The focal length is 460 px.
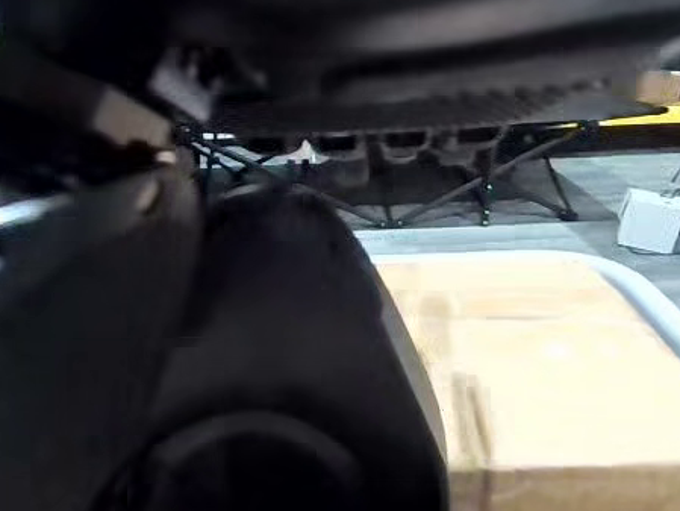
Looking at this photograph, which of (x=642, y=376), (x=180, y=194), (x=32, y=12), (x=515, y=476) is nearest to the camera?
(x=32, y=12)

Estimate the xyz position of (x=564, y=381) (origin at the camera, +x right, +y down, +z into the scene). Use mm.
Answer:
(91, 51, 192)

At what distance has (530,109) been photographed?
0.216 feet

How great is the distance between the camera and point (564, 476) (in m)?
0.157

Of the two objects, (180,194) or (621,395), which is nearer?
(180,194)

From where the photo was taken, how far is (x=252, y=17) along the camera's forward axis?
48 millimetres

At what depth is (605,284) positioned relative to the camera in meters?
0.254

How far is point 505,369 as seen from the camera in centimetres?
19.9

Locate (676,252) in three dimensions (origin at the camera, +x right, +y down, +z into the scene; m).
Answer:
(1.039, -0.011, 1.431)

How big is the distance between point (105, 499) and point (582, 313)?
0.226 meters

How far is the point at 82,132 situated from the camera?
2.23 inches

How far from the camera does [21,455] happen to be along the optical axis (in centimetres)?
5.3

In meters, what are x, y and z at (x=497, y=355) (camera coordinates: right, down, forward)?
(0.070, 0.044, 0.207)

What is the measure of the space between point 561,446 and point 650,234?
1498 millimetres

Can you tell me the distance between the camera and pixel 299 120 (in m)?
0.065

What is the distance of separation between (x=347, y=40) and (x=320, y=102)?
0.012 meters

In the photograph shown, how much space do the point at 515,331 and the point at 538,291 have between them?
1.58 inches

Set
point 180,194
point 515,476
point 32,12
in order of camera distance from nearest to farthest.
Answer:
point 32,12
point 180,194
point 515,476

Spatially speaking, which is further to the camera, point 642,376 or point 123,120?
point 642,376

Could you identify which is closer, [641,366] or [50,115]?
[50,115]

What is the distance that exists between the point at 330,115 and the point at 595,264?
0.270 metres

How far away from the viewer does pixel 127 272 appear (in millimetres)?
61

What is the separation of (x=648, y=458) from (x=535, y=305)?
0.090 metres
